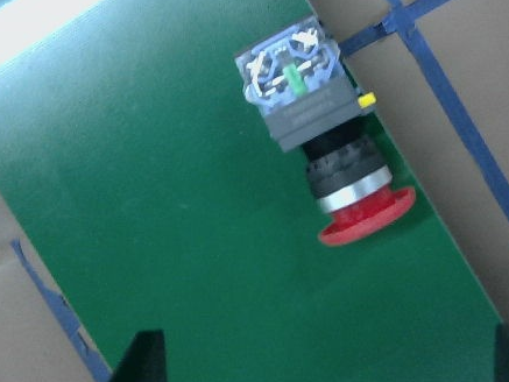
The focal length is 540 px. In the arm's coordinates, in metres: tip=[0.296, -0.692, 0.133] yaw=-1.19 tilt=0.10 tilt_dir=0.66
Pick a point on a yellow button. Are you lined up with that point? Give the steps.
Yellow button: at (368, 99)
Spot straight below the gripper: (321, 287)
Offset right in the picture ≈ 0.018 m
Offset up in the picture ≈ 0.076 m
Picture right, in the arm's axes = (cos(yaw), sin(yaw)) = (cos(-1.19), sin(-1.19)) = (0.372, -0.928)
Picture up, in the arm's axes = (-sin(yaw), cos(yaw)) = (0.928, 0.372)
Move = offset right × picture right + offset up × picture up = 0.018 × (0.372, -0.928) + 0.076 × (0.928, 0.372) = (0.077, 0.012) m
New position = tip + move = (0.296, -0.692) + (0.077, 0.012) = (0.373, -0.680) m
Length of the move = √(0.077² + 0.012²) = 0.078 m
Lined up (within 0.02 m)? 0.078 ≥ 0.02, so no
